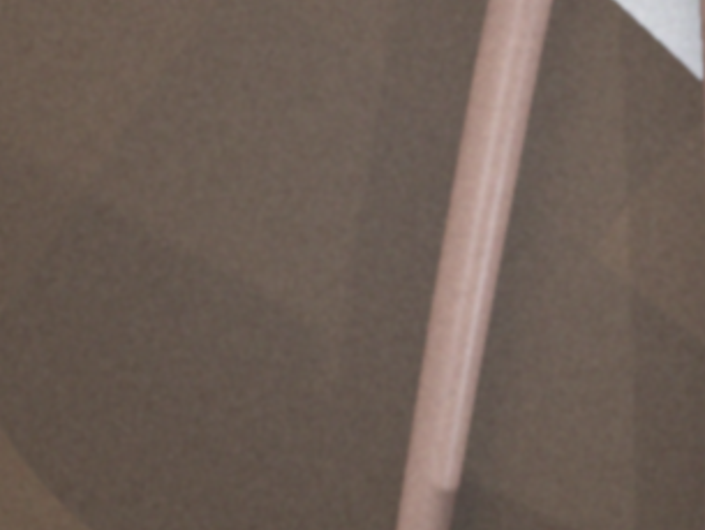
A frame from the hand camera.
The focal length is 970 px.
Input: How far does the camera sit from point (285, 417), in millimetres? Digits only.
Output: 98
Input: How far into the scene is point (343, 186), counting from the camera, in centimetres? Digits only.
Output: 9.2
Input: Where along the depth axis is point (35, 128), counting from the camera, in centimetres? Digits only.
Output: 9.5
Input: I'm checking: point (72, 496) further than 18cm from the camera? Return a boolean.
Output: false
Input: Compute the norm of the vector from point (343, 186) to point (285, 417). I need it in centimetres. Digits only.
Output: 2.4
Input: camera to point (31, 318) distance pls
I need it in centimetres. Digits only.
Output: 10.0
